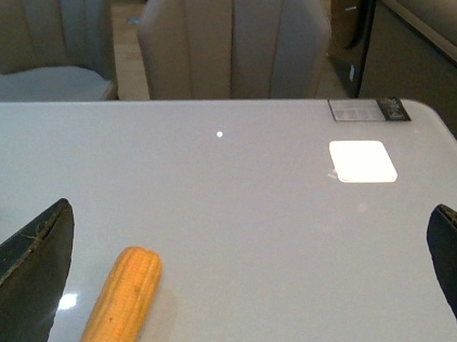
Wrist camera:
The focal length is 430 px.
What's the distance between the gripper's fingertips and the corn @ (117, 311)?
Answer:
0.349 m
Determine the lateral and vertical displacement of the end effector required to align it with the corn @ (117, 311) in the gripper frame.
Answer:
0.099 m to the left and 0.282 m down
